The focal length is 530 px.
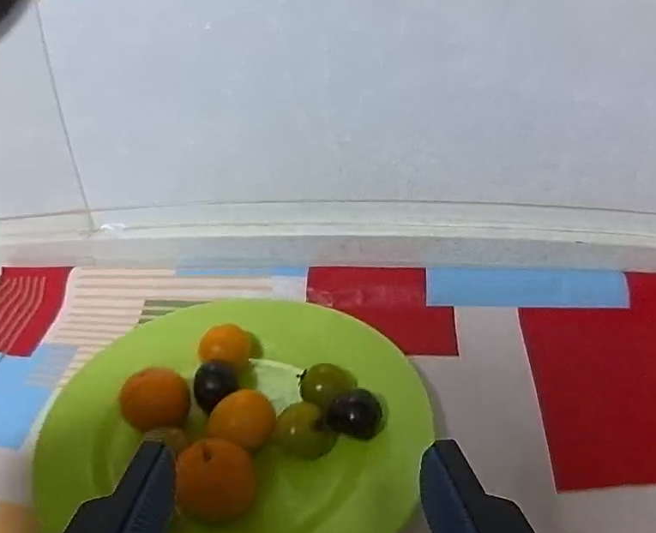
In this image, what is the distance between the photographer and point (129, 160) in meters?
0.382

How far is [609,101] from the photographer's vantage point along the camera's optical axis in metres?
0.315

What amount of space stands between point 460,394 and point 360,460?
81mm

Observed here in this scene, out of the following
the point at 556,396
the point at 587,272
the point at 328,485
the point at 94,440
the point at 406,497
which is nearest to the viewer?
the point at 406,497

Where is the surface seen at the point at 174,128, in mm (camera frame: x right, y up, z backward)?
(-110, 102, -365)

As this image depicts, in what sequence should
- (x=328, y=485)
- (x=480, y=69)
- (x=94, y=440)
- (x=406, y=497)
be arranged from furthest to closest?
(x=480, y=69)
(x=94, y=440)
(x=328, y=485)
(x=406, y=497)

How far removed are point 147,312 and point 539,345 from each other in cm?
28.4

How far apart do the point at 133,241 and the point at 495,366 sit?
289mm

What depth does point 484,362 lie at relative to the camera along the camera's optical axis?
32.1 centimetres

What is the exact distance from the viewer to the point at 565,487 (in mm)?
238

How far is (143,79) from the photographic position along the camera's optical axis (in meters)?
0.345

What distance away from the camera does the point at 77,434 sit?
0.266 m

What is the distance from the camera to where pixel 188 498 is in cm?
21.9

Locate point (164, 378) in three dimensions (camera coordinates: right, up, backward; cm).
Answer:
(-8.9, -6.0, -27.4)

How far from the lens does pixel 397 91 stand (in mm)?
336

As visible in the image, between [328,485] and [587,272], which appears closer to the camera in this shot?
[328,485]

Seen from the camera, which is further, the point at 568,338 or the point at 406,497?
the point at 568,338

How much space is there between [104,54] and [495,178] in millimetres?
293

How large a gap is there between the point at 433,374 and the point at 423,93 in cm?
18.1

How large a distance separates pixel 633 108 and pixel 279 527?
1.132 feet

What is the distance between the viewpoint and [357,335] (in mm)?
321

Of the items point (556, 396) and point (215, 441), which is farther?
point (556, 396)

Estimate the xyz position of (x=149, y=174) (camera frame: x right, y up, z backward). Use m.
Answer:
(-0.137, 0.073, -0.389)
